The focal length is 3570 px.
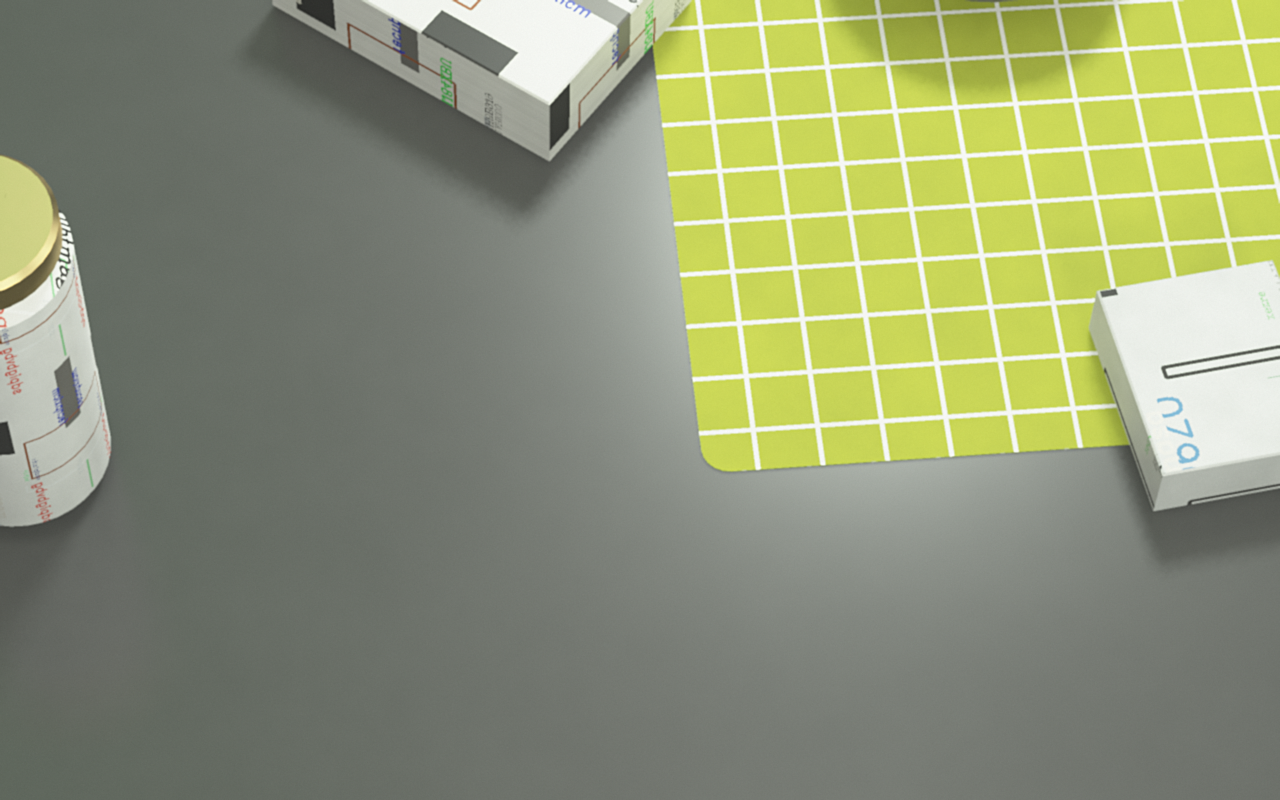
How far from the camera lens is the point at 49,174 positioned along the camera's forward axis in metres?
1.415

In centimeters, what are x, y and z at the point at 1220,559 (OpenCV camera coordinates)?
(21.6, 5.9, 132.8)

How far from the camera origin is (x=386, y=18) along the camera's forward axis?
1.418 m

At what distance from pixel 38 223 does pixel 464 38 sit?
250mm

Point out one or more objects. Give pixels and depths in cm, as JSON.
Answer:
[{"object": "box", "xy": [1196, 380], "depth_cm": 134.0}]

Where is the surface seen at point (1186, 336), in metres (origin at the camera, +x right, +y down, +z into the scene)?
(0.207, -0.024, 1.351)

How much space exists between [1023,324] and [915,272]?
0.048 metres

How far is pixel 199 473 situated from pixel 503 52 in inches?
8.23

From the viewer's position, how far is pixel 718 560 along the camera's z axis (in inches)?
52.11

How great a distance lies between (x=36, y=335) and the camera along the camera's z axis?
1.229 metres

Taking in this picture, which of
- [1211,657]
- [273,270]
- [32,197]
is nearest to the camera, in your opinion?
[32,197]

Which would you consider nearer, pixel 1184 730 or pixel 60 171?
pixel 1184 730

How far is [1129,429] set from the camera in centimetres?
135.1

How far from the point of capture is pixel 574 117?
1421mm

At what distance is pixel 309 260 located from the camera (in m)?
1.395

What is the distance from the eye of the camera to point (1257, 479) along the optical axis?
1.335 m

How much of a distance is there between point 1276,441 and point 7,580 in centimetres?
47.2

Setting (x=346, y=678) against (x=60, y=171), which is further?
(x=60, y=171)
